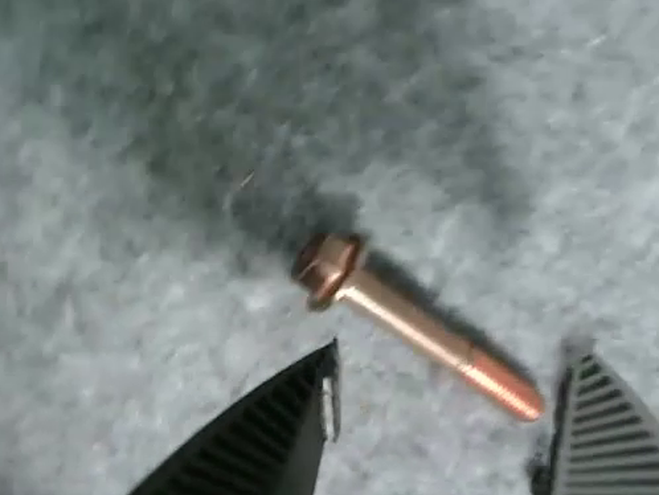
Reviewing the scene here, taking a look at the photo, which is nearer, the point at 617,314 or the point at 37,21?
the point at 37,21

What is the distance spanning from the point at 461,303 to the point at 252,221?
0.180ft

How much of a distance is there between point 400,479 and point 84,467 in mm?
77

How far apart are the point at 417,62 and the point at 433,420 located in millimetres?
87

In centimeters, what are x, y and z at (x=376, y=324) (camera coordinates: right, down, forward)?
(1.1, 1.8, 14.1)

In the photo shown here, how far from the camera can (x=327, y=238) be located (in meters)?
0.133

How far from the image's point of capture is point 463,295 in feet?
0.480

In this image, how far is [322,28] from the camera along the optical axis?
5.22 inches

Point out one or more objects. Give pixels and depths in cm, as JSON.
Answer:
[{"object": "lone copper-coloured metal bolt", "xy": [402, 319], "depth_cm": 13.8}]

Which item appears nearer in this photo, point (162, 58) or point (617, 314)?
point (162, 58)

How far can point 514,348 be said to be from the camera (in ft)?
0.494

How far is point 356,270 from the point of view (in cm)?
13.3

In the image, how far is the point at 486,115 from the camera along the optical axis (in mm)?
139

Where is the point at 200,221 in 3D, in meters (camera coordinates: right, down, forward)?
(-0.029, -0.006, 0.135)

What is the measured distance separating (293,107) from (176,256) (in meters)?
0.042

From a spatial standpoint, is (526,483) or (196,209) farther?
(526,483)

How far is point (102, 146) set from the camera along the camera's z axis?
0.130 meters

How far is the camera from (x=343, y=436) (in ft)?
0.487
